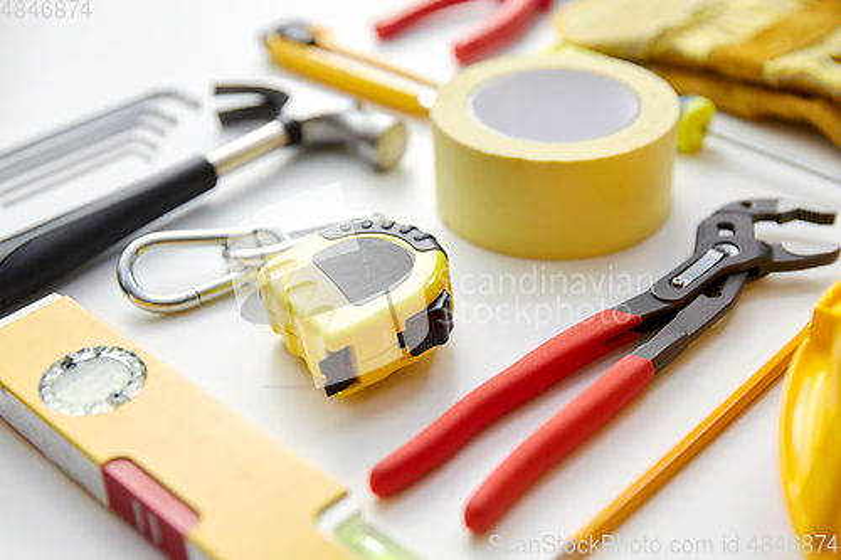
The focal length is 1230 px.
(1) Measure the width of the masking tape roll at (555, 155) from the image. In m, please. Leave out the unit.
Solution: 0.096
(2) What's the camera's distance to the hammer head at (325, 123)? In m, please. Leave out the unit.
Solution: 0.568
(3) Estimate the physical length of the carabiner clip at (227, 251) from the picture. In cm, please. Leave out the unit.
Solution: 10.5
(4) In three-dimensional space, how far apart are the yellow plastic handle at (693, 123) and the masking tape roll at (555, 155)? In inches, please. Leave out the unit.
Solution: 4.3
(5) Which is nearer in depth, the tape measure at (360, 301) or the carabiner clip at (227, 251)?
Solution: tape measure
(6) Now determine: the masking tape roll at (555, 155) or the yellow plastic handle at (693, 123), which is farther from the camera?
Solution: yellow plastic handle
